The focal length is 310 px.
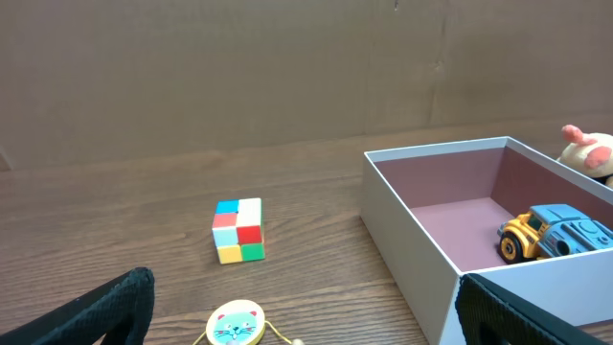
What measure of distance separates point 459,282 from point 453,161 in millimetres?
224

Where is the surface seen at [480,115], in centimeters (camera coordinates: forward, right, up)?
(67.0, 37.5, 12.6)

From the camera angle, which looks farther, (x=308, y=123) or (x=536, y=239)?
(x=308, y=123)

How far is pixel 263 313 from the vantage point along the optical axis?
27.2cm

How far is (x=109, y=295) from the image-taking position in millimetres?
75

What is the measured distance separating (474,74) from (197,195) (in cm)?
57.2

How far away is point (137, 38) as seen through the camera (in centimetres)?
48.9

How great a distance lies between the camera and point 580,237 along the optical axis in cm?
25.7

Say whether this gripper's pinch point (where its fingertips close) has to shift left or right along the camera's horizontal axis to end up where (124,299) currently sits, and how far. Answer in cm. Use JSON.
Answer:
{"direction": "left", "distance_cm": 4.7}

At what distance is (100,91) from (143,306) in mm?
552

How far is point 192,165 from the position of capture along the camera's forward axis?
54.9cm

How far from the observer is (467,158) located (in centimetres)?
39.1

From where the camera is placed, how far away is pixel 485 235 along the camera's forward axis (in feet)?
1.197

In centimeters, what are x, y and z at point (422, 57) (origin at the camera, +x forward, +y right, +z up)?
(58.6, 21.8, 22.1)

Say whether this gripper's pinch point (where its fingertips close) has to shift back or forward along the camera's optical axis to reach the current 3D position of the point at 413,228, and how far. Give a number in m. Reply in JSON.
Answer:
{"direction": "forward", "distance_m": 0.159}

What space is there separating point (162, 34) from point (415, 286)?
50.8 cm

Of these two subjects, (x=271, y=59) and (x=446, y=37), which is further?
(x=446, y=37)

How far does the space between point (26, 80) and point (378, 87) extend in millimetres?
596

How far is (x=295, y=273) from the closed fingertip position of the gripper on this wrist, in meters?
0.241

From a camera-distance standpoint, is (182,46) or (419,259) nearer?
(419,259)

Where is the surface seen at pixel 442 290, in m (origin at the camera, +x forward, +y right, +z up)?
(0.222, 0.097, -0.084)

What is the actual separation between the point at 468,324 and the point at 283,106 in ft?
1.740

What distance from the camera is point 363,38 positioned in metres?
0.551

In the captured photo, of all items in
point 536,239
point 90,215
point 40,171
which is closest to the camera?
point 536,239

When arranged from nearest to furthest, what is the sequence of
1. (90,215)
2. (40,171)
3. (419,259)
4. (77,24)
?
(419,259), (90,215), (77,24), (40,171)

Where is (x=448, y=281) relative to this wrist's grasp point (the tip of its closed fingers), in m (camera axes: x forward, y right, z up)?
(0.115, 0.097, -0.039)

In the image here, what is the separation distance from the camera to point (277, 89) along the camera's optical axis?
56.7 centimetres
